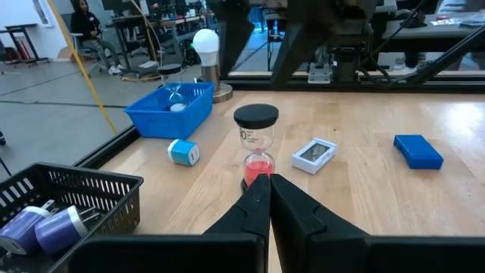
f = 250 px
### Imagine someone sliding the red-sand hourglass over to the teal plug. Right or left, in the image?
Left.

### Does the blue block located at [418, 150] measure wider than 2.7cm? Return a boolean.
True

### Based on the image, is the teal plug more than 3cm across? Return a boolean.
True

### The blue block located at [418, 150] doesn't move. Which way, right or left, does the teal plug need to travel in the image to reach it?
Right.

